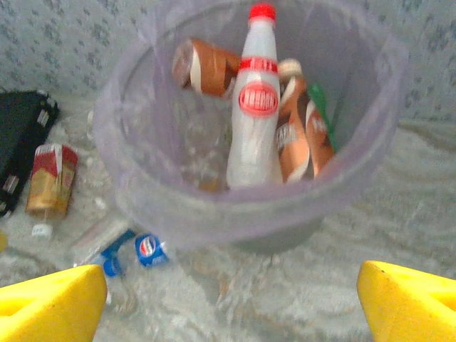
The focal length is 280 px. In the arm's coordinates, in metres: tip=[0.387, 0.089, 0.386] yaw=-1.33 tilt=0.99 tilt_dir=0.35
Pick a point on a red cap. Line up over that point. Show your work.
Red cap: at (265, 10)
Spot straight below the gripper: (271, 323)
Error right in the picture ≈ 0.030 m (as if seen from straight overhead; perspective puts the point's pixel left of the landing spot)
Error up in the picture ≈ 0.291 m
Picture right, in the arm's axes = (cos(yaw), sin(yaw)) = (cos(-1.33), sin(-1.33)) = (0.238, -0.971)
Picture up, in the arm's axes = (-sin(yaw), cos(yaw)) = (0.971, 0.238)
Move = error right × picture right + error up × picture up = 0.030 × (0.238, -0.971) + 0.291 × (0.971, 0.238) = (0.290, 0.040) m
New position = tip + move = (0.387, 0.089) + (0.290, 0.040) = (0.677, 0.129) m
Length of the move = √(0.290² + 0.040²) = 0.293 m
Lined up already (within 0.02 m)? 0.293 ≥ 0.02, so no
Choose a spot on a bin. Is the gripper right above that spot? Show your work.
Bin: at (345, 53)
Spot straight below the gripper: (271, 323)
Error right in the picture ≈ 0.109 m
Error up in the picture ≈ 0.237 m
Picture right, in the arm's axes = (cos(yaw), sin(yaw)) = (cos(-1.33), sin(-1.33)) = (0.238, -0.971)
Picture up, in the arm's axes = (-sin(yaw), cos(yaw)) = (0.971, 0.238)
Move = error right × picture right + error up × picture up = 0.109 × (0.238, -0.971) + 0.237 × (0.971, 0.238) = (0.256, -0.049) m
New position = tip + move = (0.387, 0.089) + (0.256, -0.049) = (0.643, 0.040) m
Length of the move = √(0.256² + (-0.049)²) = 0.261 m
Lined up (within 0.02 m)? 0.261 ≥ 0.02, so no
